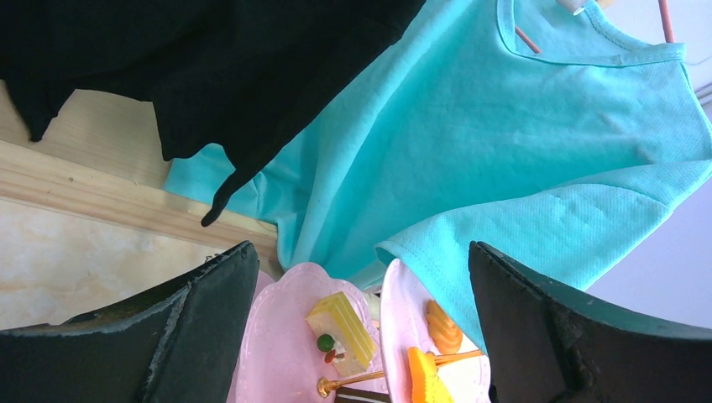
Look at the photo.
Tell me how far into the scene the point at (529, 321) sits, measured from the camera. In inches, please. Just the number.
3.7
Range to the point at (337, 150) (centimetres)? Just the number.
38.1
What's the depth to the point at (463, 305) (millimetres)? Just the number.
229
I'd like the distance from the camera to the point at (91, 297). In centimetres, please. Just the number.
28.8
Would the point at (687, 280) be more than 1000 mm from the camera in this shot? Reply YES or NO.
NO
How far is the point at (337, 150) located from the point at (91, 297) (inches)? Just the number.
9.9
